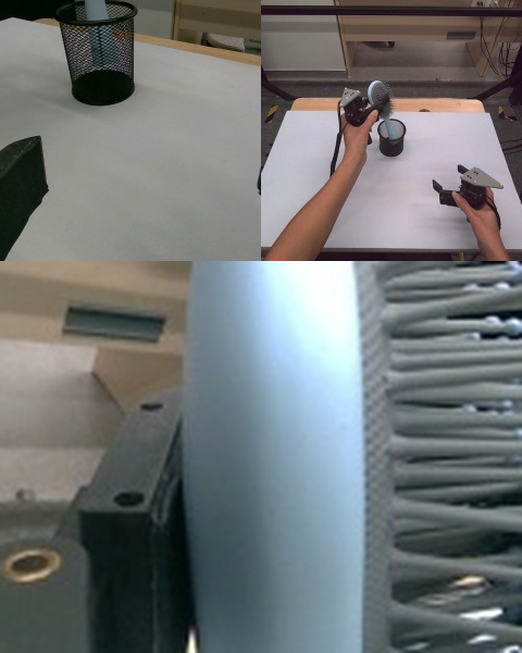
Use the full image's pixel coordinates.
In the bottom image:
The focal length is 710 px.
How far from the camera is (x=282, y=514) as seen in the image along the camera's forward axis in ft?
0.238

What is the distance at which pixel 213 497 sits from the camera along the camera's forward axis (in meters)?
0.078

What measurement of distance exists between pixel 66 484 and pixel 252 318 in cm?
153.7

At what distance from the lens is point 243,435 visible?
74 mm

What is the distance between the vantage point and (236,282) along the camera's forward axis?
75 millimetres

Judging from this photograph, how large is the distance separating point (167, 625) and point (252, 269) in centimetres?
4.2

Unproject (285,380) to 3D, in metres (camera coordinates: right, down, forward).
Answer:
(0.002, -0.008, 0.071)

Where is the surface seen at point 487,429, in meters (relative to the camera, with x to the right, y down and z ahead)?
(0.028, -0.003, 0.087)

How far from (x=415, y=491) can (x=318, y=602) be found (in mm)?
23

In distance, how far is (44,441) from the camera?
1.659m

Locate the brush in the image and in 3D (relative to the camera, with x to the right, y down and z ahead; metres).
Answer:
[308,455], at (0.005, 0.000, 0.071)

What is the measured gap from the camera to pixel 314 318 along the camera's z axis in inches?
2.83

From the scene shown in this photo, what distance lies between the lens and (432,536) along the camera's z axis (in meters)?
0.088

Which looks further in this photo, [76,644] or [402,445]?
[402,445]

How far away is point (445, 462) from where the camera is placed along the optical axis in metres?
0.088

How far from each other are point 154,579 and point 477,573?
0.122ft
